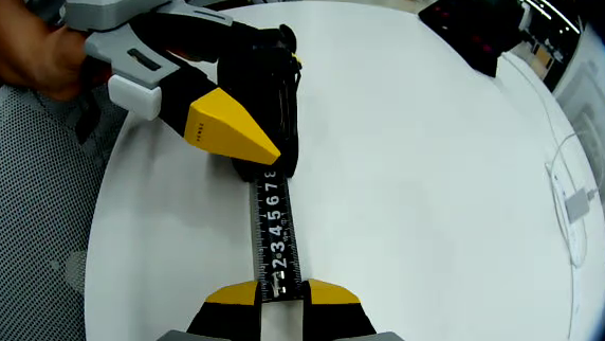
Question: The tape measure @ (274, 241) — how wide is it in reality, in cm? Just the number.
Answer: 2.3

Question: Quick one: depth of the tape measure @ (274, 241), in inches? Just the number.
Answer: 4.6

